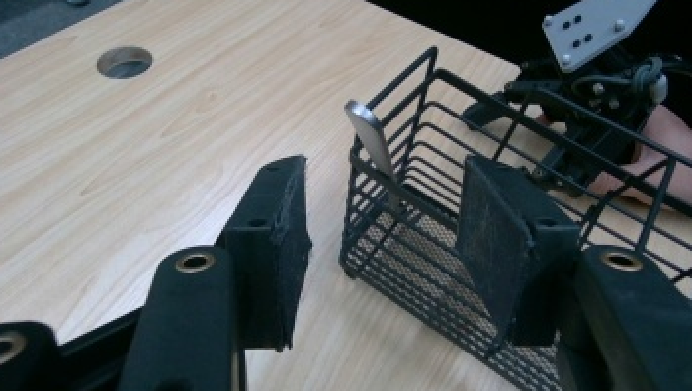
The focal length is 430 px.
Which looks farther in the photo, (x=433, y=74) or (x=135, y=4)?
(x=135, y=4)

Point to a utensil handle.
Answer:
(370, 133)

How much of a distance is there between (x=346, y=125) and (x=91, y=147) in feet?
0.687

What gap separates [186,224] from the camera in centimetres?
31.3

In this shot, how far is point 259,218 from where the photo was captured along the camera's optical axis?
8.4cm

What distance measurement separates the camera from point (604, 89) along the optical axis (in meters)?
0.274

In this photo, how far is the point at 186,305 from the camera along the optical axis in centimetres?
6.4

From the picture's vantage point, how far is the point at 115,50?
1.402ft

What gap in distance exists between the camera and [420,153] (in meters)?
0.375

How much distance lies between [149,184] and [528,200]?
1.011 feet

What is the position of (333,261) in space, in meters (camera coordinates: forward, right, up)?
(0.303, -0.009, -0.047)

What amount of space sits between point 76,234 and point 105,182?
0.152 feet

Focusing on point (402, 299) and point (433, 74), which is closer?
point (433, 74)

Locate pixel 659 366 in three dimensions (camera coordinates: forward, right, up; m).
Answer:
(0.051, 0.039, -0.021)

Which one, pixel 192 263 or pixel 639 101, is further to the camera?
pixel 639 101

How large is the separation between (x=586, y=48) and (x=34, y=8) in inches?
75.09

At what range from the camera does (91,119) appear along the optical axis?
36.8cm

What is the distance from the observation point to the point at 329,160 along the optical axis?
36.1 centimetres
